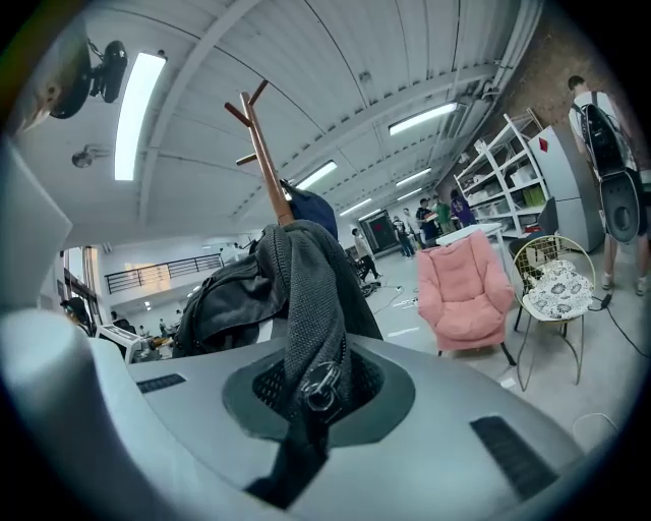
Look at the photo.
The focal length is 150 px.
Depth comparison of pixel <239, 237> and pixel <431, 270>: the farther is pixel <239, 237>.
Between pixel <434, 139> and pixel <203, 192>, the nearer to the camera turns out to be pixel <203, 192>.
The depth of pixel <304, 125> is 1.8 metres.
From the viewpoint of this photo, pixel <338, 147> is 2.5 metres away.
Along the camera's viewing axis, pixel <398, 225> is 4.7 metres out.
The direct distance between pixel <239, 237> and pixel <434, 139> works out to 6.3 metres.
